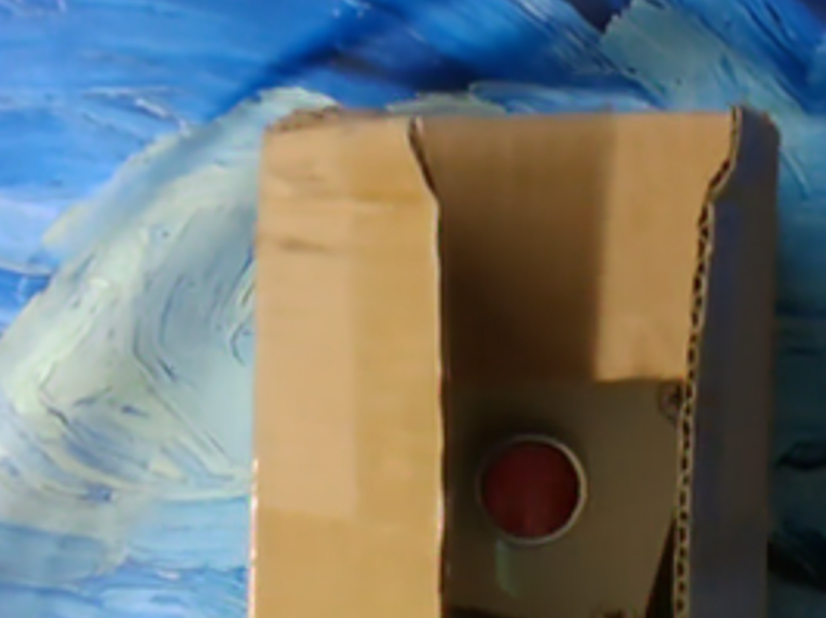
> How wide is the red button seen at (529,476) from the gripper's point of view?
For the red button seen at (529,476), the width is 2.5 centimeters.
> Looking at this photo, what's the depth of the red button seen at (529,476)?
Looking through the camera, the red button seen at (529,476) is about 34.1 centimeters away.
